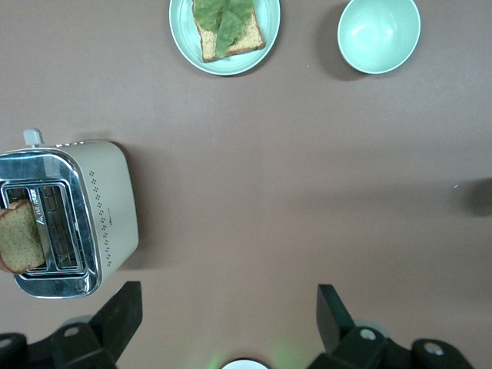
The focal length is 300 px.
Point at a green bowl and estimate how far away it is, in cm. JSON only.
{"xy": [378, 30], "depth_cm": 52.4}
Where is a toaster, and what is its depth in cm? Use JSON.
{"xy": [75, 184], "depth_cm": 44.5}
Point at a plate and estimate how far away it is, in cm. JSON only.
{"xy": [183, 28], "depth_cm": 54.2}
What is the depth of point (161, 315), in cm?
69.2
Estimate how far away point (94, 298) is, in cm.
69.0
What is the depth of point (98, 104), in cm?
59.2
